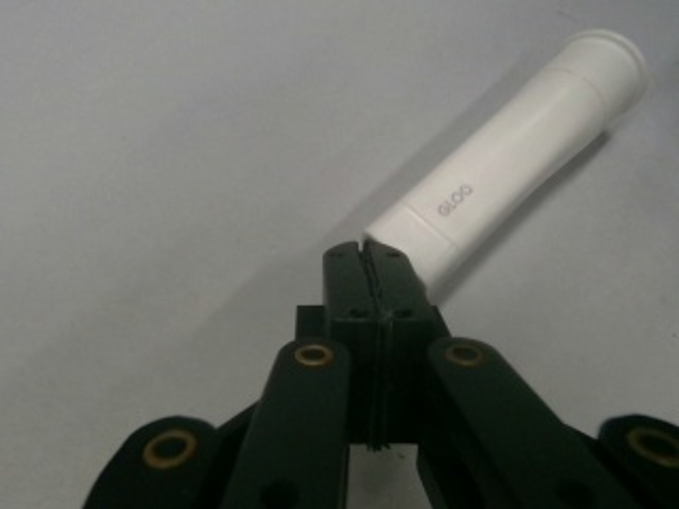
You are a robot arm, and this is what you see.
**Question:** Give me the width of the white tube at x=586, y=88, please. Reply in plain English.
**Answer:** I'd estimate 1.7 centimetres.

